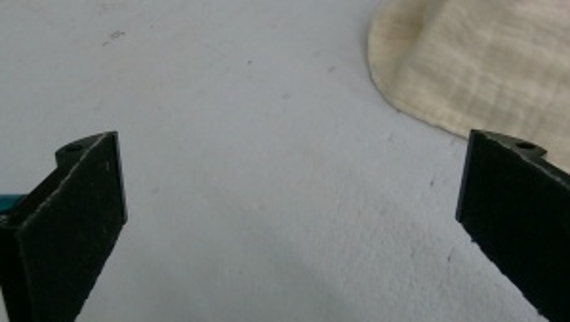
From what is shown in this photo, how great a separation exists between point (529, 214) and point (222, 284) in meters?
0.10

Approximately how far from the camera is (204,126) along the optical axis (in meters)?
0.19

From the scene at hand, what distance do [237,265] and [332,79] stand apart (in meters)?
0.11

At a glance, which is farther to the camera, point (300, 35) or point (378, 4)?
point (378, 4)

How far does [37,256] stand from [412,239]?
0.14m

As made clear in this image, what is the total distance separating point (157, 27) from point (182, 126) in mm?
83

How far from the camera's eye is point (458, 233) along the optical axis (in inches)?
6.57

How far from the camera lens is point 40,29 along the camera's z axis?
0.764 ft

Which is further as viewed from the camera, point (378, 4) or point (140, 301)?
point (378, 4)

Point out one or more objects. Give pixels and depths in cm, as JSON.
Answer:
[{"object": "cloth", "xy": [530, 23], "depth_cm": 19.3}]

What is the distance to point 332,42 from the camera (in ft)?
0.77

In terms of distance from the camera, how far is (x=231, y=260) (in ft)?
0.51

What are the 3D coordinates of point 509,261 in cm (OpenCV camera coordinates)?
(4.6, 2.1, 9.1)

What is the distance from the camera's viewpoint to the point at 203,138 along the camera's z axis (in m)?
0.19

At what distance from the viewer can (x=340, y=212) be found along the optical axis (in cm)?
16.9

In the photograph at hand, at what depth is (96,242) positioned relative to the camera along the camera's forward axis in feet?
0.27

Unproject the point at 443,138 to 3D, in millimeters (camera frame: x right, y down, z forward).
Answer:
(72, -11, 196)

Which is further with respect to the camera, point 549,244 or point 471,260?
point 471,260
